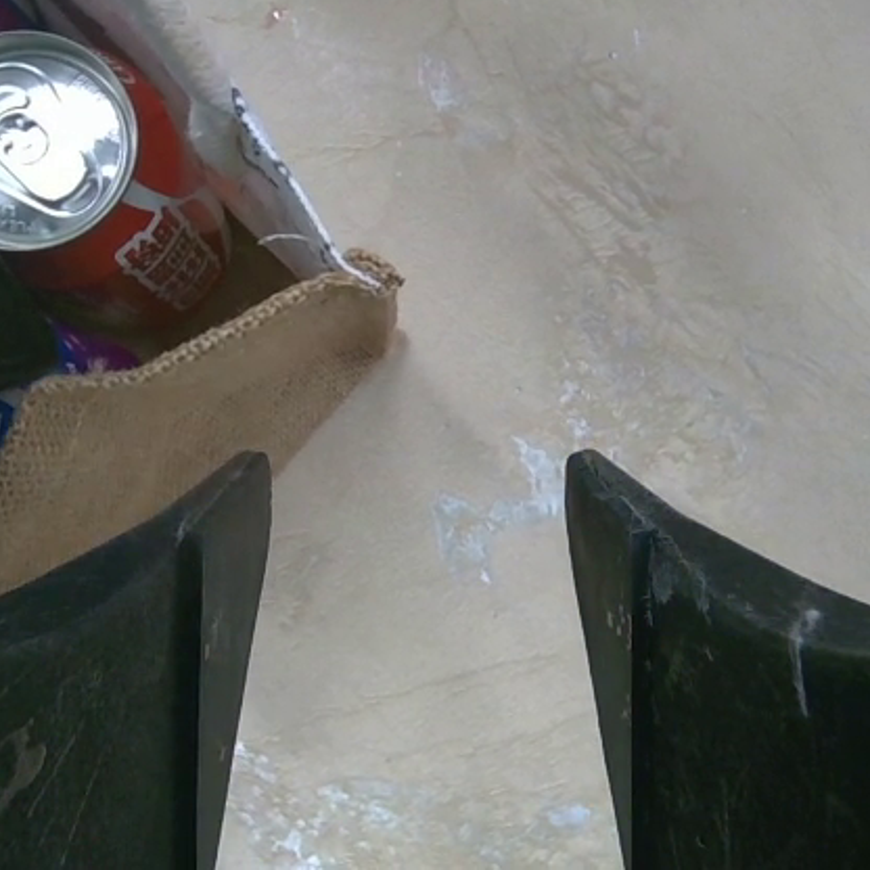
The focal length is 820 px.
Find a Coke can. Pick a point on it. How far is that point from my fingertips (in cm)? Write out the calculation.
Where the fingertips would meet: pixel (417, 466), depth ≈ 15.0 cm
Coke can: pixel (97, 199), depth ≈ 19.4 cm
Ahead = object depth − fingertip depth = 19.4 − 15.0 = 4.4 cm
Right of the fingertips ≈ -7.6 cm
Down from the fingertips ≈ -5.8 cm
Total distance = √(ahead² + right² + down²) = √(4.4² + (-7.6)² + (-5.8)²) = 10.5 cm
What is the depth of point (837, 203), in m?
0.33
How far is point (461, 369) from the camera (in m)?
0.32
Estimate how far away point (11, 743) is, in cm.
5.7
